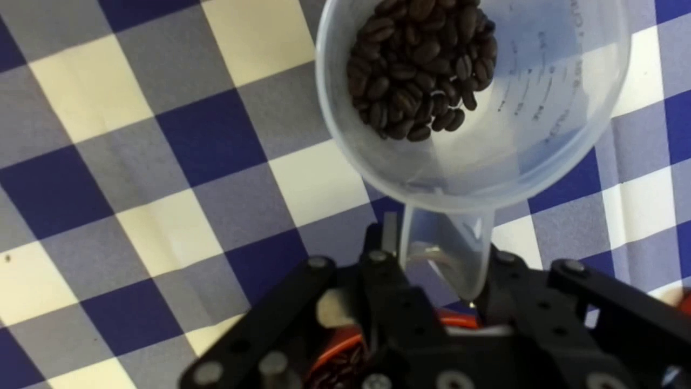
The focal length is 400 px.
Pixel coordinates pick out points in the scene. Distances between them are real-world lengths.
The distance separating pixel 485,222 and pixel 162,261 is roughly 6.6 in.
The z-distance from the camera to pixel 542,83 is 6.6 in.
The depth of pixel 63,180 is 7.7 in.
The depth of pixel 29,346 is 8.6 in.
In this image, pixel 485,222 is behind pixel 421,306 by roughly 1.5 in.
Pixel 167,209 lies at roughly 8.1 in from the camera.
